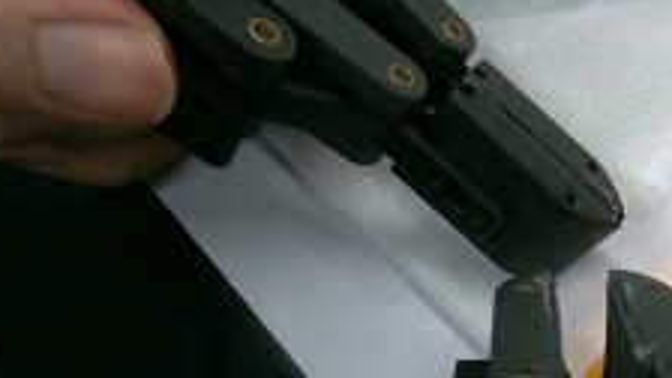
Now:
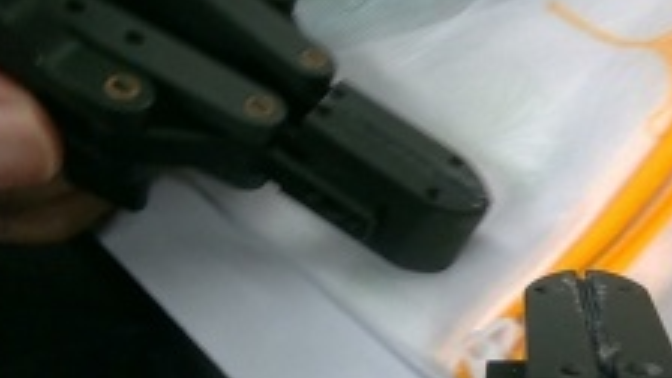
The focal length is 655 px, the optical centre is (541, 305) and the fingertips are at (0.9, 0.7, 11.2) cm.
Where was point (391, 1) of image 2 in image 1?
out of view
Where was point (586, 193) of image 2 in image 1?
out of view
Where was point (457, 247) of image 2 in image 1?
[573, 259]
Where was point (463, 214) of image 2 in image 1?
[597, 226]
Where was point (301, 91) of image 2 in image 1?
[441, 64]
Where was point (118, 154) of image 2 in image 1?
[239, 106]
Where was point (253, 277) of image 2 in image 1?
[328, 255]
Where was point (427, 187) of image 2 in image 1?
[565, 191]
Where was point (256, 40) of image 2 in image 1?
[399, 1]
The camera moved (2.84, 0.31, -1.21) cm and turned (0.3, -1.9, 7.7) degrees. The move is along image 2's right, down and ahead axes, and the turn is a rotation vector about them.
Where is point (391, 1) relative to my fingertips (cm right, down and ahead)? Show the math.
Same point in image 1: out of view, so can't triangulate
Depth ≈ 18.7 cm
Right of the camera = (x - centre x) × depth / focal length = (391 - 541) × 18.7 / 655 = -4.3 cm
Down from the camera = (y - centre y) × depth / focal length = (1 - 305) × 18.7 / 655 = -8.7 cm
From the fingertips = (right, down, depth) - fingertips = (-4.3, -8.7, 18.7) - (0.9, 0.7, 11.2) = (-5.2, -9.4, 7.5) cm
Would closing now pinch that exact spot? no
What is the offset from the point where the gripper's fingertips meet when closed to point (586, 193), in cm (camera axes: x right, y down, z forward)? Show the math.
Same point in image 1: out of view, so can't triangulate
Depth ≈ 14.8 cm
Right of the camera = (x - centre x) × depth / focal length = (586 - 541) × 14.8 / 655 = 1.0 cm
Down from the camera = (y - centre y) × depth / focal length = (193 - 305) × 14.8 / 655 = -2.5 cm
From the fingertips = (right, down, depth) - fingertips = (1.0, -2.5, 14.8) - (0.9, 0.7, 11.2) = (0.1, -3.2, 3.6) cm
Would closing now pinch that exact spot? no
